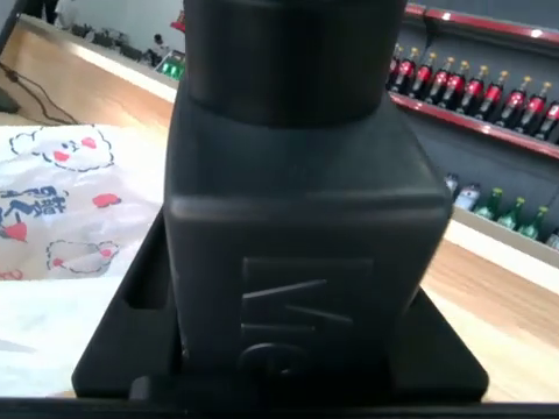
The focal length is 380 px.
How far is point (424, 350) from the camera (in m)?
0.072
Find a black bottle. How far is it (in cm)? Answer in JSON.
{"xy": [476, 85], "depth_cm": 165.5}
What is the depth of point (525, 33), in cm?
153.4
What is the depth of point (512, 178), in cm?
172.5
